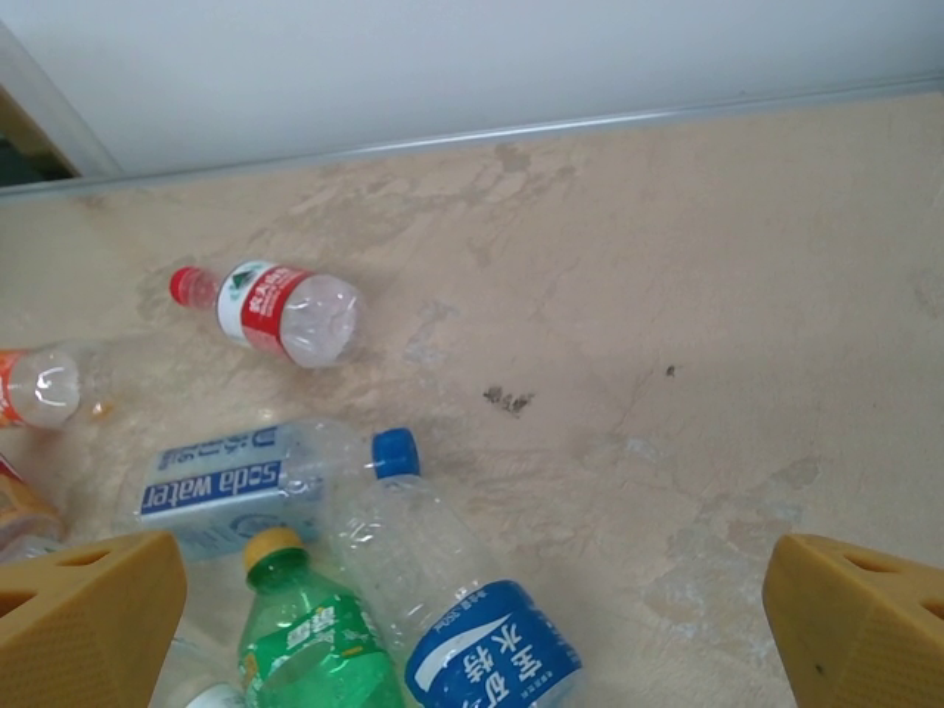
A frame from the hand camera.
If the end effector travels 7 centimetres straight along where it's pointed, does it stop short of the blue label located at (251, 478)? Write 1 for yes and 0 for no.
1

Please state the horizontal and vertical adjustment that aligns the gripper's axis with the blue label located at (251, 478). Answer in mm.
The in-plane displacement from the gripper axis to the blue label located at (251, 478) amounts to 114 millimetres left and 121 millimetres down.

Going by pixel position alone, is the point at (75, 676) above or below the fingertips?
In the 2D image, the point at (75, 676) is below the fingertips.

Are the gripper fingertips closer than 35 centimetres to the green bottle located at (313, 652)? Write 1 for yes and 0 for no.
1

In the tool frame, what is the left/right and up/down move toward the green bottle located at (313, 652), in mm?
The gripper should go 67 millimetres left and 150 millimetres down.

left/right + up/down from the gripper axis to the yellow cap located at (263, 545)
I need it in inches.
To center the yellow cap located at (263, 545) on the tool axis, the gripper moves 4.2 inches left and 5.9 inches down.

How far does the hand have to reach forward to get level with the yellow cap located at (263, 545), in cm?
Roughly 15.0 centimetres ahead of the tips.

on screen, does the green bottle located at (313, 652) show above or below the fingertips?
In the image, the green bottle located at (313, 652) is below the fingertips.

